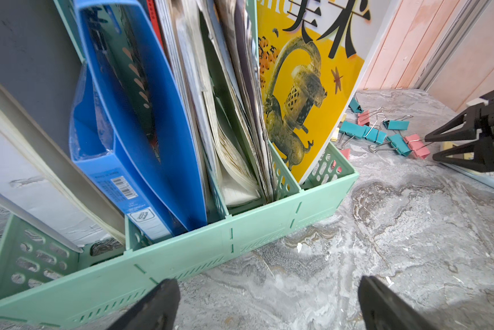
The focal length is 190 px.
Swiping the blue folder at [181, 201] away from the gripper: left or right, from the camera's view?
1: left
2: right
Answer:
1
Would the horizontal pixel coordinate of the centre be smaller than that of the mint-green file holder at [97, 287]?
1: yes
2: no
Answer:
2
